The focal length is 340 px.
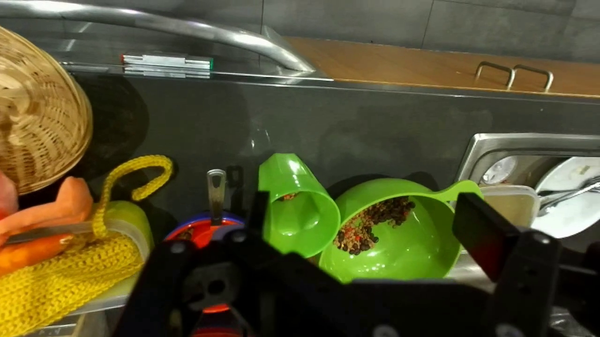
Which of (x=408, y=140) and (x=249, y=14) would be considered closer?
(x=408, y=140)

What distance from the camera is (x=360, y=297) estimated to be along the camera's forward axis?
3.08 inches

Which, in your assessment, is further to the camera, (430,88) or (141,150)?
(430,88)

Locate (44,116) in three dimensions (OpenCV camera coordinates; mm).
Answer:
(-258, -53, 346)

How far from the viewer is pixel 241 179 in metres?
0.433

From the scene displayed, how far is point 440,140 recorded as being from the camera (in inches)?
18.23

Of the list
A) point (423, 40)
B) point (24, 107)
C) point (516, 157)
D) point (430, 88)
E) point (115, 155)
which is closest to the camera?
point (24, 107)

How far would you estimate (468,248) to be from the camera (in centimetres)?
14.9

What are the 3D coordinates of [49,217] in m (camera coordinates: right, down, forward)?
(-0.221, 0.044, 0.302)

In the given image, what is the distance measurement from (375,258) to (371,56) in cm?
56.5

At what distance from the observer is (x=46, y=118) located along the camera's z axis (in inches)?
13.64

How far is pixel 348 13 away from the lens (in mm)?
1194

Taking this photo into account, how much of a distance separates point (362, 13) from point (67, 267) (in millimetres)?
1162

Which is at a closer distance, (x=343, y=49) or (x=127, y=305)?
(x=127, y=305)

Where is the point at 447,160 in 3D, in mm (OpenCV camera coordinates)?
(205, -11, 480)

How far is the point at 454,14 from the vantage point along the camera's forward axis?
1277 mm

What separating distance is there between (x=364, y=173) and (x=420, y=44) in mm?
1035

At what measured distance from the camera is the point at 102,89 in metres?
0.357

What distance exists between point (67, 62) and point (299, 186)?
277mm

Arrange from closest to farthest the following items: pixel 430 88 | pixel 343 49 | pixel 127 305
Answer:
pixel 127 305, pixel 430 88, pixel 343 49

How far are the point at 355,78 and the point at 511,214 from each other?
1.355 feet

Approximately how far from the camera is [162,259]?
0.101 metres

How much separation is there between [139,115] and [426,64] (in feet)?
2.354
